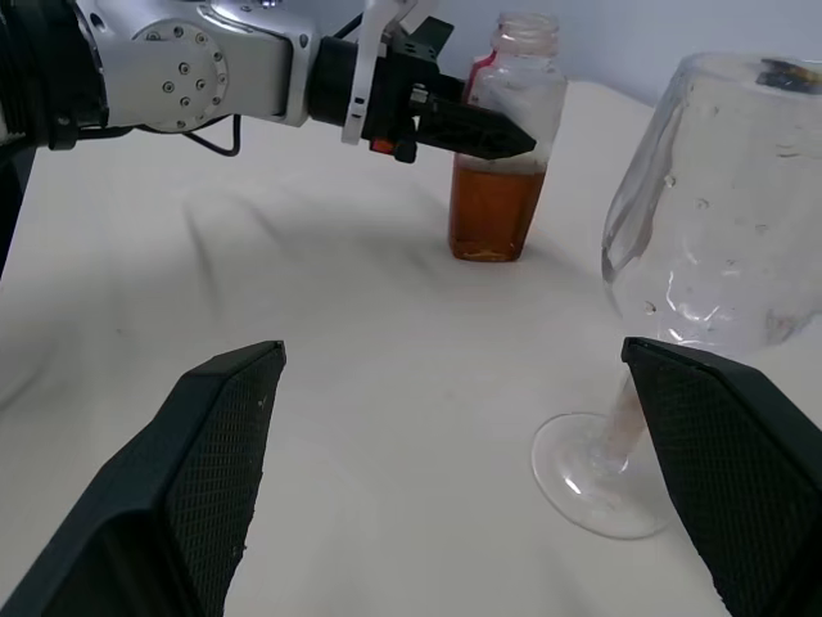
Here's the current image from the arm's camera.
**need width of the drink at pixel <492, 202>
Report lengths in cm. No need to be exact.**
Around 6 centimetres

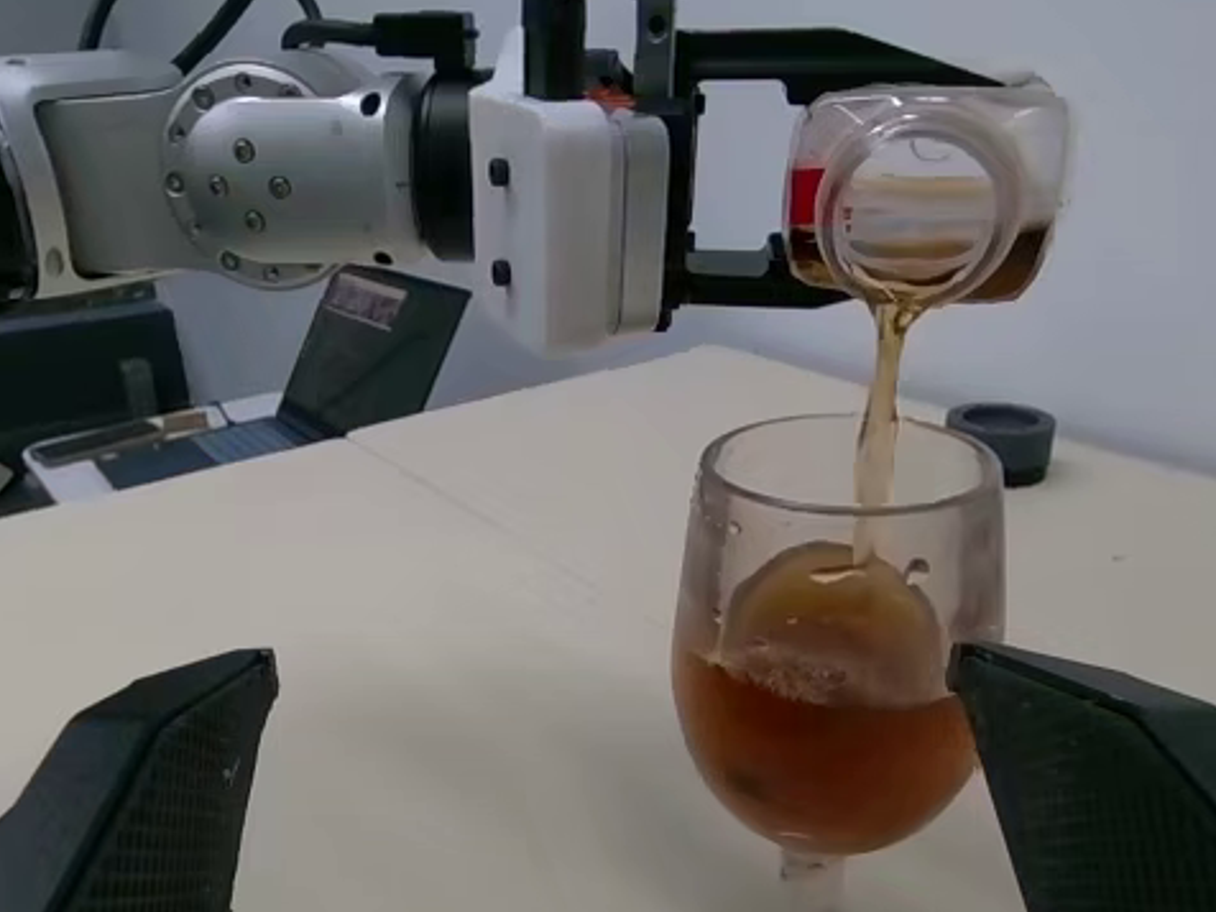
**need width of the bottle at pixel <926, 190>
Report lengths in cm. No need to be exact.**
Around 5 centimetres

